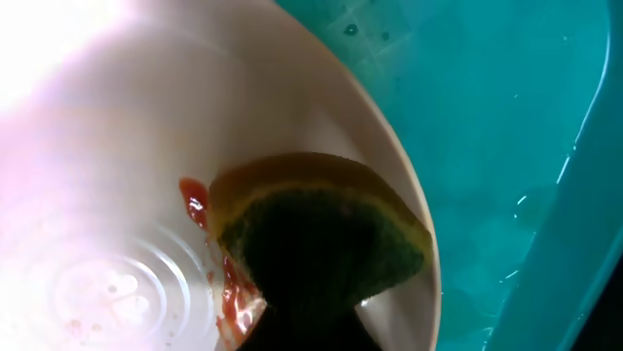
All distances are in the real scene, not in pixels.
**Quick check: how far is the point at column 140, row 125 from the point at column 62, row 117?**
1.9 centimetres

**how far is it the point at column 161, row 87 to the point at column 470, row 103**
8.4 centimetres

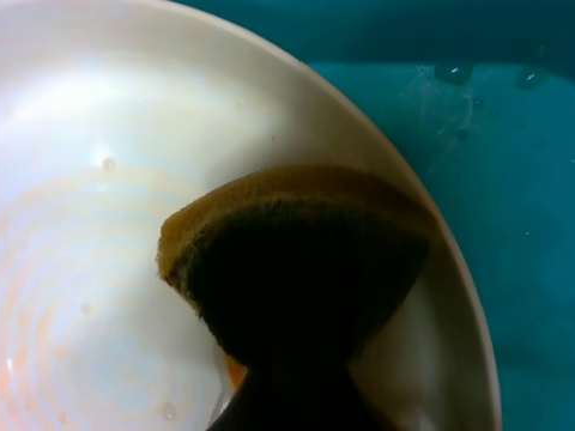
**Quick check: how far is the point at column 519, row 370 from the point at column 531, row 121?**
6.0 centimetres

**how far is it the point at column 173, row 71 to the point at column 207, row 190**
3.1 centimetres

